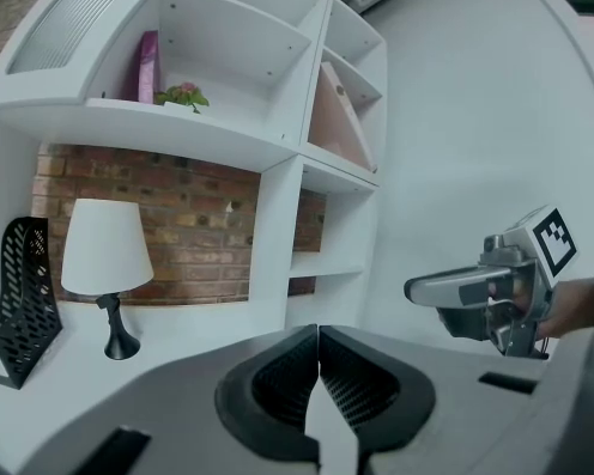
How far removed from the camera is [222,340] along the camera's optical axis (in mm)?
472

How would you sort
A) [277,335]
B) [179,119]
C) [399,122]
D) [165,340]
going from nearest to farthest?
[277,335]
[179,119]
[165,340]
[399,122]

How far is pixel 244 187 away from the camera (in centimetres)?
60.6

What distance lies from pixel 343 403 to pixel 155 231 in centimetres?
61.8

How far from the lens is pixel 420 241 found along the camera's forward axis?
54.3cm

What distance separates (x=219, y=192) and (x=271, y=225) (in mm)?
260

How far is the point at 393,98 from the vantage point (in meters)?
0.629

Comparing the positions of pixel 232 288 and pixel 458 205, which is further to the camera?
pixel 232 288

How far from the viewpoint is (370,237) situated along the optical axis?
515mm

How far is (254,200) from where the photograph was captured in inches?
24.85

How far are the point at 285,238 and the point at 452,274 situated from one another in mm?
295

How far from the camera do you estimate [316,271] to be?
422mm

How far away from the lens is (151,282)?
48.5cm

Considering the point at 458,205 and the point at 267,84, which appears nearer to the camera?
the point at 458,205

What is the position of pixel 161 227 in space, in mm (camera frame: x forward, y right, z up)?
(488, -414, 30)

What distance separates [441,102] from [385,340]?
33.18 inches

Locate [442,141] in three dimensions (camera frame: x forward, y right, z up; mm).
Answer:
(477, 504, 344)

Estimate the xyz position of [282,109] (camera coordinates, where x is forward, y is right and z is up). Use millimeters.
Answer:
(420, -44, 337)

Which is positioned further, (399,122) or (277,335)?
(399,122)

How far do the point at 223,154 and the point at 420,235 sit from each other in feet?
2.155

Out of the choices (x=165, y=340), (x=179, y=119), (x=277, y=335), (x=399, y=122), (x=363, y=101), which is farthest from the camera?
(x=399, y=122)

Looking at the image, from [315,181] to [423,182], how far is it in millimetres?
399

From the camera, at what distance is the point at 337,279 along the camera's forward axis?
0.606m
